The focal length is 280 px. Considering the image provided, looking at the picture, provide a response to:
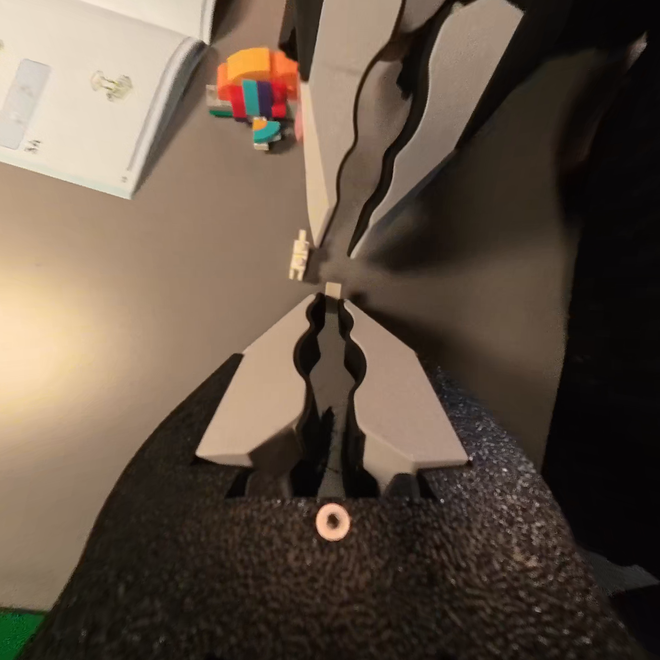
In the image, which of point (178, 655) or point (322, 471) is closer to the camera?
point (178, 655)

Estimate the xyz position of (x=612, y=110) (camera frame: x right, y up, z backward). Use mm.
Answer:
(184, 144, -181)

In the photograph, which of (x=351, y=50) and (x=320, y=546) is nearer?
(x=320, y=546)

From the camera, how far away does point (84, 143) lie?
0.164 m

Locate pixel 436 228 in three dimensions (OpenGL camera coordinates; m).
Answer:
(0.070, 0.066, -0.181)

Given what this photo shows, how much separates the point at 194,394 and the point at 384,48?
135 mm

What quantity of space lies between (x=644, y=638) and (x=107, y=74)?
565mm

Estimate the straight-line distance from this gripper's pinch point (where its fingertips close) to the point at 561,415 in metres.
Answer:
0.153

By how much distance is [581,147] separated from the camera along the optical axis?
20.7cm

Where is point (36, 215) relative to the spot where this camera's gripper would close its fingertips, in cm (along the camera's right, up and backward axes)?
(-16.6, 5.0, -0.4)

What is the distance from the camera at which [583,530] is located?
16.8cm

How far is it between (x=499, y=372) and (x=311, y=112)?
163mm

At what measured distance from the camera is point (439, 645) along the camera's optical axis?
0.123ft

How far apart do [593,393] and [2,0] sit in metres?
0.420

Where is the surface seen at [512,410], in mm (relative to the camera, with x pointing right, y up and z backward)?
(106, -46, -160)

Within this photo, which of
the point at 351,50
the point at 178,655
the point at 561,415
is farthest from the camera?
the point at 561,415

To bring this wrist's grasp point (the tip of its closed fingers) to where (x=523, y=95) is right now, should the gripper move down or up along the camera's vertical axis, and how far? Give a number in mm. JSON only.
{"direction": "up", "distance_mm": 164}

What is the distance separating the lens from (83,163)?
16.3 centimetres

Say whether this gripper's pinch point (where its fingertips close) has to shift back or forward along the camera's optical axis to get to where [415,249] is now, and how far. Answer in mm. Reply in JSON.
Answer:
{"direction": "forward", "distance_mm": 24}

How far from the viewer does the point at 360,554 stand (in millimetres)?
46

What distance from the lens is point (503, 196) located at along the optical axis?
0.627 feet

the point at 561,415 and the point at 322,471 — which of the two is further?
the point at 561,415

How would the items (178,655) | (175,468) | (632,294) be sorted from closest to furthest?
1. (178,655)
2. (175,468)
3. (632,294)

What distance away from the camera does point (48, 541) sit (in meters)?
0.126

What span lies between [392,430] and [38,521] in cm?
17.2

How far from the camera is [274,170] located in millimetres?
178

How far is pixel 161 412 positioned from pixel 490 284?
8.04 inches
